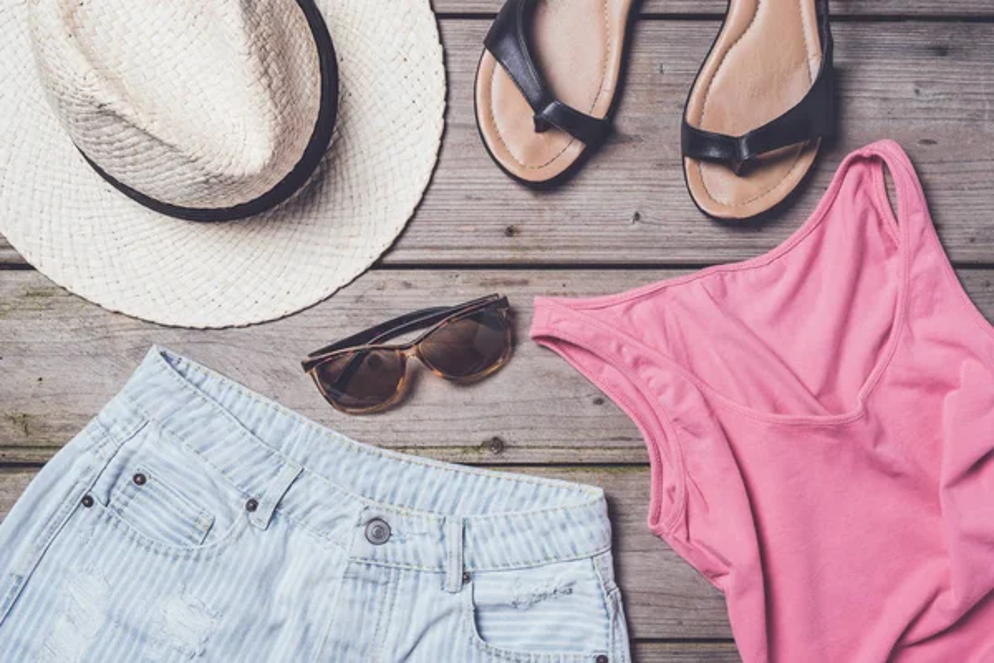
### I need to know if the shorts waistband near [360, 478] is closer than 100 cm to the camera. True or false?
true

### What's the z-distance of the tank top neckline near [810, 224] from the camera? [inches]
28.4 in from the camera.

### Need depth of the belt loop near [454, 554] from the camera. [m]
Its depth is about 0.665 m.

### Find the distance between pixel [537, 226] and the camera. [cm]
Roughly 73.7 cm from the viewpoint.

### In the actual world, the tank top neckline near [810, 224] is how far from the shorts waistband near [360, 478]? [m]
Around 0.366 m, point to point.

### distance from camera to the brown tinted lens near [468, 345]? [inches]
Roughly 28.3 in.

